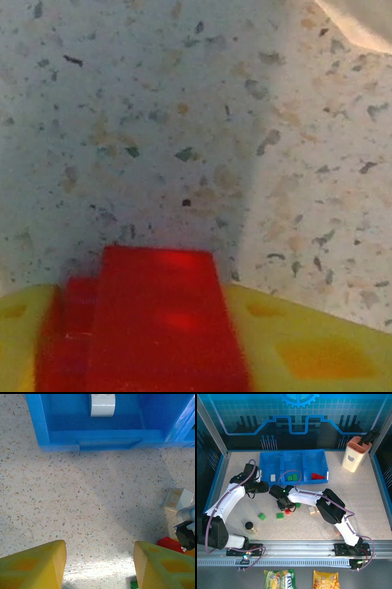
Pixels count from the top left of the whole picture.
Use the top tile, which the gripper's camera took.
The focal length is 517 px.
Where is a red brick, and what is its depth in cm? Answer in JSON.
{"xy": [158, 319], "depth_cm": 7.1}
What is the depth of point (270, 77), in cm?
8.2
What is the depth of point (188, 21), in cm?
8.1
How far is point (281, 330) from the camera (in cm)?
7.1
